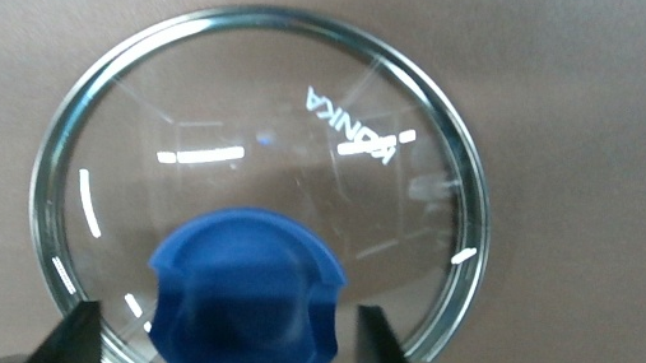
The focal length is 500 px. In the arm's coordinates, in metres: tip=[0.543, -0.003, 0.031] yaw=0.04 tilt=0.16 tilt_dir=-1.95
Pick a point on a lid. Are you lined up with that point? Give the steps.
Lid: at (254, 172)
Going straight down, the gripper lands at: (229, 338)
Offset right in the image ≈ 0.006 m
Offset up in the image ≈ 0.047 m
Image right, in the arm's axes = (cos(yaw), sin(yaw)) = (cos(0.04), sin(0.04)) = (0.999, 0.040)
Image up, in the arm's axes = (-sin(yaw), cos(yaw)) = (-0.040, 0.999)
Move = offset right × image right + offset up × image up = 0.006 × (0.999, 0.040) + 0.047 × (-0.040, 0.999) = (0.004, 0.047) m
New position = tip + move = (0.543, -0.003) + (0.004, 0.047) = (0.547, 0.044) m
Distance to move = √(0.004² + 0.047²) = 0.047 m
Lined up (within 0.02 m)? 0.047 ≥ 0.02, so no
